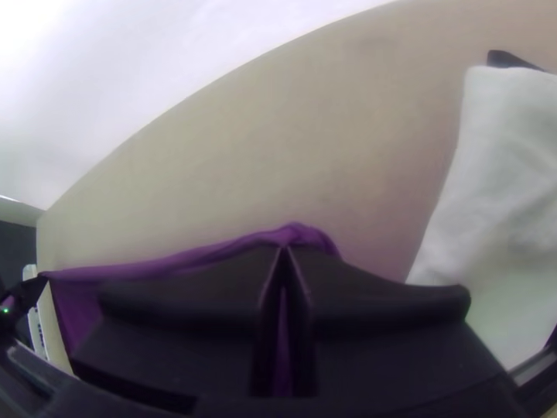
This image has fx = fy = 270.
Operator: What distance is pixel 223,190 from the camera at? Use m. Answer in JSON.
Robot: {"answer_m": 0.213}
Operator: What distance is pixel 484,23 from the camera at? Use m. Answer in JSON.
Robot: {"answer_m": 0.124}
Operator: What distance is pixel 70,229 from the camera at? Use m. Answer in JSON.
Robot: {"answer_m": 0.370}
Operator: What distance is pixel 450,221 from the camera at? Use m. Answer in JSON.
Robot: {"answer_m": 0.090}
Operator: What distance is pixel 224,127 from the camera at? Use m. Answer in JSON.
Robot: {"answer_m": 0.223}
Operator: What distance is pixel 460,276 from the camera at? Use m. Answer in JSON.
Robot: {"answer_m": 0.085}
